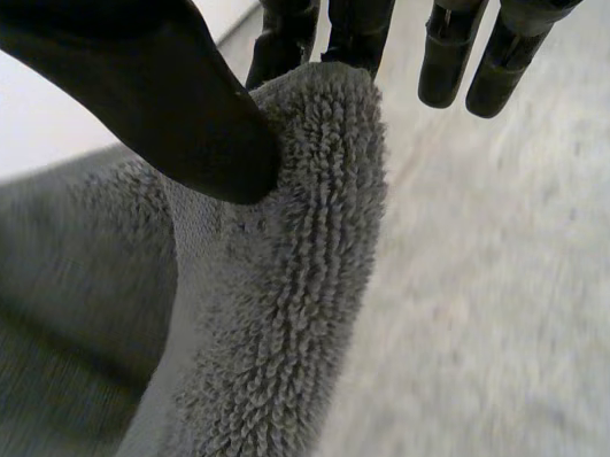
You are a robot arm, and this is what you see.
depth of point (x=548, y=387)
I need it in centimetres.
About 50.5 centimeters
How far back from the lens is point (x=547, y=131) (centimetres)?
About 68.2 centimeters
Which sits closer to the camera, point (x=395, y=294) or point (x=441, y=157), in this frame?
Point (x=395, y=294)
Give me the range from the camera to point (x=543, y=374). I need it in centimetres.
About 51.3 centimeters
